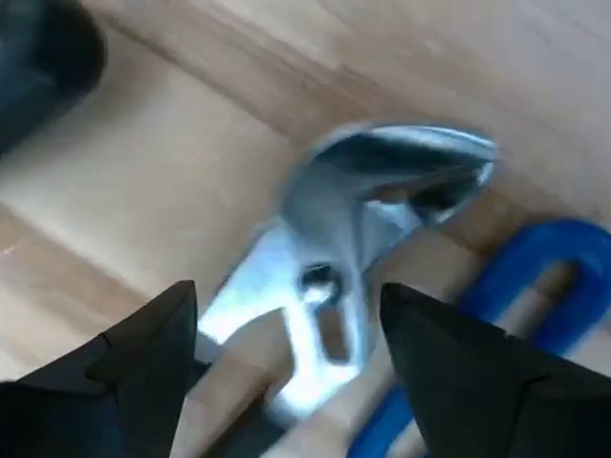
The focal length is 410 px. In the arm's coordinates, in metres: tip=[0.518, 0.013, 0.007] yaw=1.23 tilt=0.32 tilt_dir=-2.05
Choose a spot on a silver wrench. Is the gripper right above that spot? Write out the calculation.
Silver wrench: pixel (391, 177)
Going straight down, the gripper lands at: (291, 302)
Gap right in the picture ~ 0.022 m
Gap up in the picture ~ 0.034 m
Picture right, in the arm's axes = (cos(yaw), sin(yaw)) = (cos(1.23), sin(1.23)) = (0.334, 0.942)
Picture up, in the arm's axes = (-sin(yaw), cos(yaw)) = (-0.942, 0.334)
Move = gap right * picture right + gap up * picture up = 0.022 * (0.334, 0.942) + 0.034 * (-0.942, 0.334) = (-0.025, 0.032) m
New position = tip + move = (0.518, 0.013) + (-0.025, 0.032) = (0.493, 0.045) m
Distance to move = sqrt((-0.025)**2 + 0.032**2) = 0.041 m
Lined up (within 0.02 m)? 0.041 >= 0.02, so no
